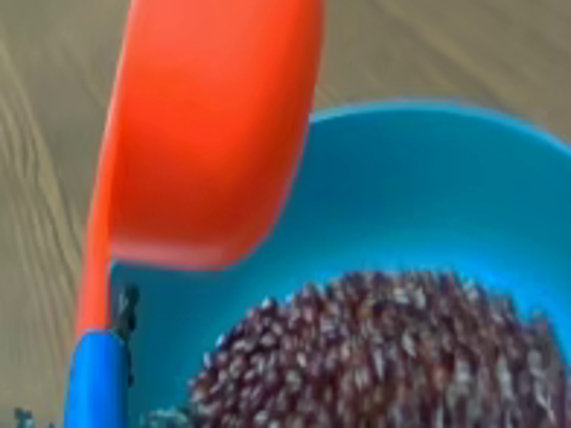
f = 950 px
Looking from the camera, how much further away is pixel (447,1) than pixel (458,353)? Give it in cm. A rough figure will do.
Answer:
22 cm
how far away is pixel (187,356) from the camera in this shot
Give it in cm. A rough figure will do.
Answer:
34 cm
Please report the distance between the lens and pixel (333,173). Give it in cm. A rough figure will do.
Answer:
34 cm
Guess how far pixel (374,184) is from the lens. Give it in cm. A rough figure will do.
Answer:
34 cm
